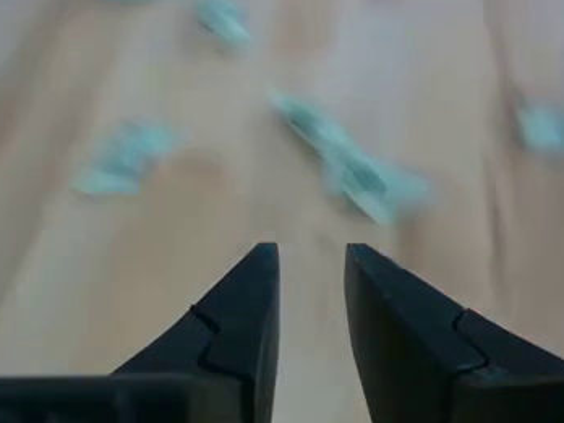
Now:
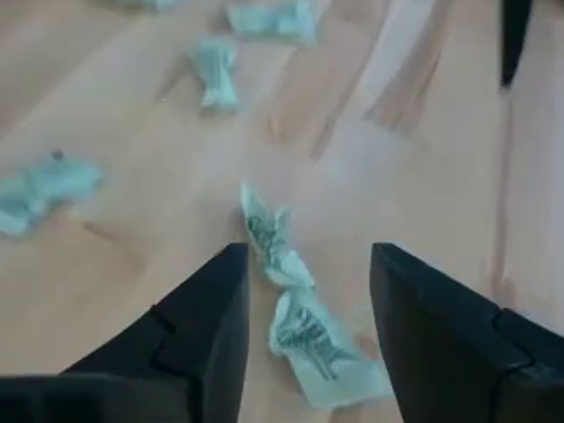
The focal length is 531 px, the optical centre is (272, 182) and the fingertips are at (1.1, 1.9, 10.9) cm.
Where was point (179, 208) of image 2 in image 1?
[235, 131]
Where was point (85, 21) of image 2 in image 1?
[105, 24]
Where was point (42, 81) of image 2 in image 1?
[98, 79]
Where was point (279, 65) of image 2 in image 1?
out of view
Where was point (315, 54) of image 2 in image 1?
out of view
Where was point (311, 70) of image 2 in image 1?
out of view
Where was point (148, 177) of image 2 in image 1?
[204, 116]
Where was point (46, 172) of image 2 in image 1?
[130, 140]
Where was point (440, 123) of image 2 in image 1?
out of view
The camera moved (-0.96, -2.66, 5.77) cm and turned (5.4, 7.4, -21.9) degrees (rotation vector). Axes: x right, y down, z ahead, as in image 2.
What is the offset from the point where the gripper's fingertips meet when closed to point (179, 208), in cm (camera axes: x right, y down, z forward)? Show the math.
In image 1: (235, 131)
Lens distortion: small
With the camera's turn undone = (235, 131) rotated by (-5.4, -7.4, 21.9) degrees = (180, 156)
Shift in y = 156 - 208 = -52 px
Pixels from centre = 156 - 182 = -26 px
Depth = (focal length × move down - pixels from centre × move ahead) / shift = (531 × (-2.66) - (-26) × 5.77) / (-52) = (-1412.46 - (-150.02)) / (-52) = -1262.44 / (-52) = 24.3 cm
Right of the camera = (x - centre x) × depth / focal length = (179 - 272) × 24.3 / 531 = -4.3 cm
Down from the camera = (y - centre y) × depth / focal length = (208 - 182) × 24.3 / 531 = 1.2 cm
From the fingertips = (right, down, depth) - fingertips = (-4.3, 1.2, 24.3) - (1.1, 1.9, 10.9) = (-5.4, -0.7, 13.4) cm
Between the fingers? no
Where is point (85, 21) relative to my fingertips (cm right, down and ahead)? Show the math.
In image 1: (105, 24)
Lens distortion: small
With the camera's turn undone = (105, 24) rotated by (-5.4, -7.4, 21.9) degrees = (98, 7)
Shift in y = 7 - 21 = -14 px
Pixels from centre = 7 - 182 = -175 px
Depth = (focal length × move down - pixels from centre × move ahead) / shift = (531 × (-2.66) - (-175) × 5.77) / (-14) = (-1412.46 - (-1009.75)) / (-14) = -402.71 / (-14) = 28.8 cm
Right of the camera = (x - centre x) × depth / focal length = (85 - 272) × 28.8 / 531 = -10.1 cm
Down from the camera = (y - centre y) × depth / focal length = (21 - 182) × 28.8 / 531 = -8.7 cm
From the fingertips = (right, down, depth) - fingertips = (-10.1, -8.7, 28.8) - (1.1, 1.9, 10.9) = (-11.2, -10.6, 17.9) cm
Between the fingers? no
